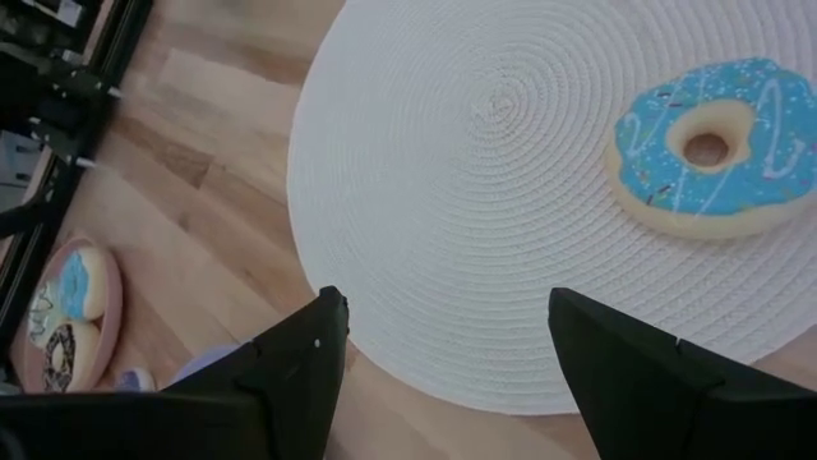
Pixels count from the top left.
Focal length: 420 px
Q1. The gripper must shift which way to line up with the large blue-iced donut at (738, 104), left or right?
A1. right

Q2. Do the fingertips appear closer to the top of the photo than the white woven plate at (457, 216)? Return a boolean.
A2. false

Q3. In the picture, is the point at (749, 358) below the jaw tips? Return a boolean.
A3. true

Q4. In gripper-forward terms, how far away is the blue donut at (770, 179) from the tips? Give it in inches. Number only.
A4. 2.4

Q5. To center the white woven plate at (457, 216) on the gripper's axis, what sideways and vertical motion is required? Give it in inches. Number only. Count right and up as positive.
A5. 0.7, -1.1

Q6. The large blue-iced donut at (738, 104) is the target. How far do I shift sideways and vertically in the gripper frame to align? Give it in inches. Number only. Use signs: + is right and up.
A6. 5.0, 1.8

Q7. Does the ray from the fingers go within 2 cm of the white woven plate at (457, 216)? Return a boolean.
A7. false

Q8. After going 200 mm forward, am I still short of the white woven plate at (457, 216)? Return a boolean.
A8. false

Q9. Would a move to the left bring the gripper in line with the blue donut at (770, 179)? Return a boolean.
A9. false

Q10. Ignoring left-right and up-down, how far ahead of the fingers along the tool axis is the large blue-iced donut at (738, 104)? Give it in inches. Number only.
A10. 3.3

